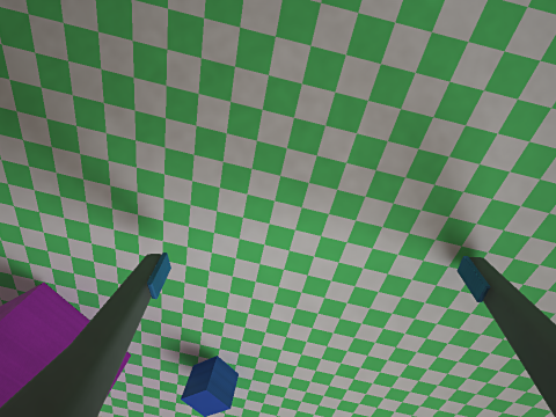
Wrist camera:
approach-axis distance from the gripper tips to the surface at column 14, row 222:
1.7 cm.
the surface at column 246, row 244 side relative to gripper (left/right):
Left.
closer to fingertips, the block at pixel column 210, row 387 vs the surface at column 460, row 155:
The surface at column 460, row 155.
